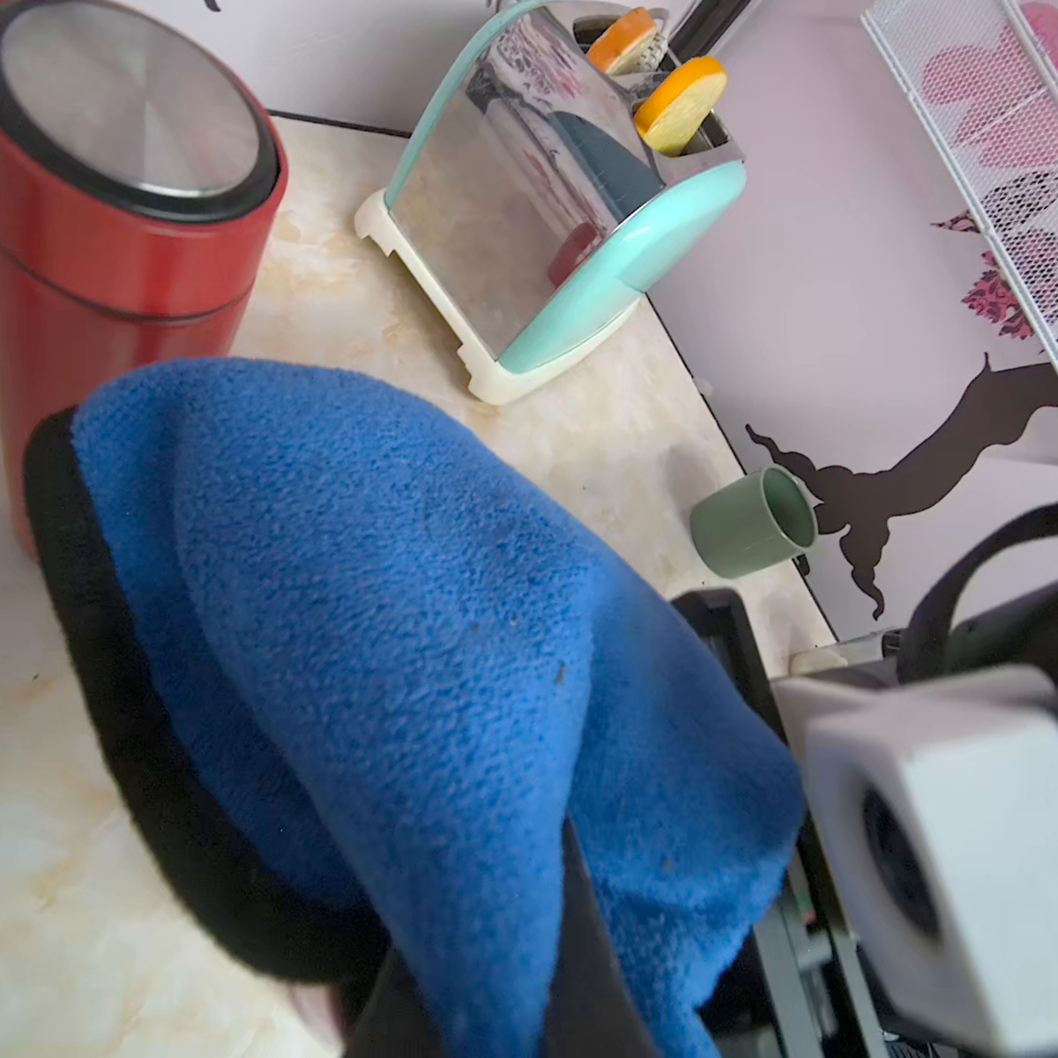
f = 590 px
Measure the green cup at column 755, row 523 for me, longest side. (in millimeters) roughly 105 mm
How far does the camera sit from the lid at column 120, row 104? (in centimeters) roughly 12.3 cm
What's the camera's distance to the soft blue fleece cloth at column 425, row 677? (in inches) roughly 2.9 in
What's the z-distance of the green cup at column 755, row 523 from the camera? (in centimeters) roughly 51.1 cm
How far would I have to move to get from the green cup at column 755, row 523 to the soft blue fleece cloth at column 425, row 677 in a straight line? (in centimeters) roughly 49.7 cm
